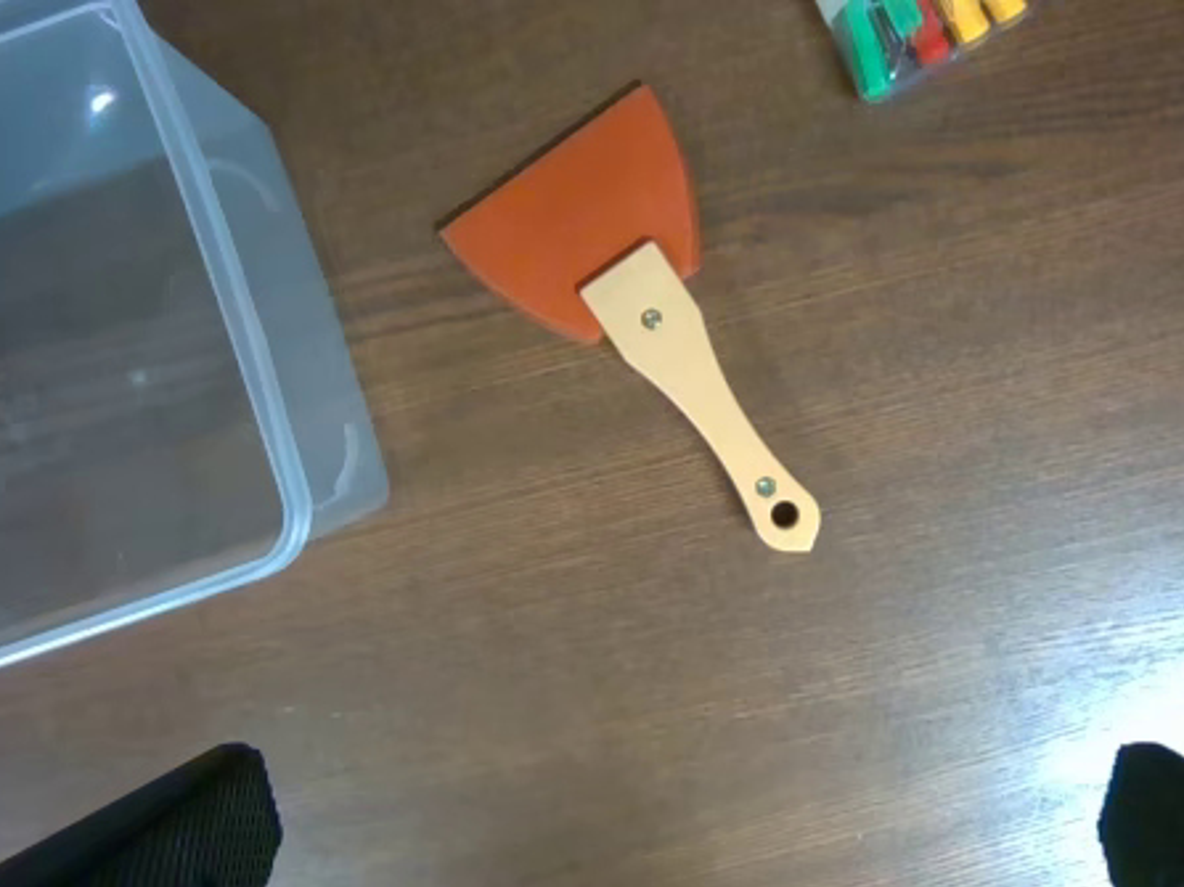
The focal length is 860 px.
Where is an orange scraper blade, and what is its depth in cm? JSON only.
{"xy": [597, 199], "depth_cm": 32.8}
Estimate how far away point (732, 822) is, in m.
0.35
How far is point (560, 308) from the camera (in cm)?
33.0
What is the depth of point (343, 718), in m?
0.36
